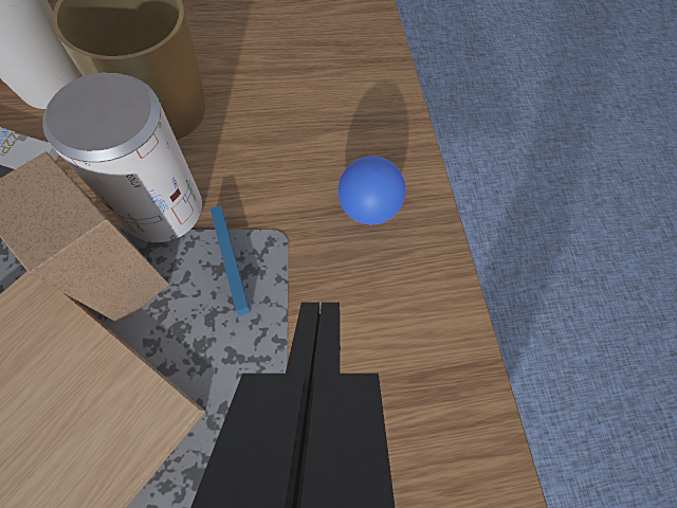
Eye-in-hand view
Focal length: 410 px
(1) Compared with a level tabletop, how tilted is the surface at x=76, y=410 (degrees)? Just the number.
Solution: 0
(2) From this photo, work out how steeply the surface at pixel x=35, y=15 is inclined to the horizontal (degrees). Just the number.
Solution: 85
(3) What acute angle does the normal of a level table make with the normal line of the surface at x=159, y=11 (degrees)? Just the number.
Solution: 89
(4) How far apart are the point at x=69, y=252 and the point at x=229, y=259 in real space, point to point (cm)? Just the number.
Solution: 11.9
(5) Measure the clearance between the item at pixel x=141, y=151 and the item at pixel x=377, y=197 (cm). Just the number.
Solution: 11.5
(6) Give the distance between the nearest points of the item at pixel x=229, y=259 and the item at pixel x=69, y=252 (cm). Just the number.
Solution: 4.6
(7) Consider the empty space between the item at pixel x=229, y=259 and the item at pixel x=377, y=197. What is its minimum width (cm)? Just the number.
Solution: 9.5
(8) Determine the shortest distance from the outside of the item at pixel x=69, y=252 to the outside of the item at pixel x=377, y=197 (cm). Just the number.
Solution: 15.1
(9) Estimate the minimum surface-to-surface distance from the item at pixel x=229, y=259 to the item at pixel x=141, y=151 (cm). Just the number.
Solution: 1.0
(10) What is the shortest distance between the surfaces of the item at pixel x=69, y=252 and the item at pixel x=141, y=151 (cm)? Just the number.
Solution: 0.4
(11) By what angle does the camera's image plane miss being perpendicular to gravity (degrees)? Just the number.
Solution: 23
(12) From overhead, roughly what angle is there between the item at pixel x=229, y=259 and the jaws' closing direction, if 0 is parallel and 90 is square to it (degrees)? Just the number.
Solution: 71
